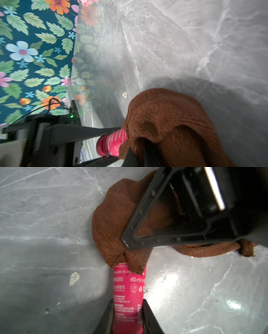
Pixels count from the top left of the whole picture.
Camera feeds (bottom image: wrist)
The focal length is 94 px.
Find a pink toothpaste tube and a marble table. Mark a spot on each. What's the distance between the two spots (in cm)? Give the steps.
Pink toothpaste tube: at (128, 290), depth ≈ 8.7 cm
Marble table: at (43, 225), depth ≈ 10.7 cm
Gap in the image plane ≈ 11.5 cm
Depth gap = 10.7 - 8.7 = 2.0 cm
Total distance = √(gap in the image plane² + depth gap²) = √(11.5² + 2.0²) = 11.7 cm
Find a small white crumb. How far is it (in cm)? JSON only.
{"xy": [74, 278], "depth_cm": 10.0}
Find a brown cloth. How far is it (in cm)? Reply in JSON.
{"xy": [115, 225], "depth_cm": 9.3}
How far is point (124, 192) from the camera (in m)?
0.100
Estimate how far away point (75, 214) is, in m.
0.114
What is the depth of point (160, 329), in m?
0.062
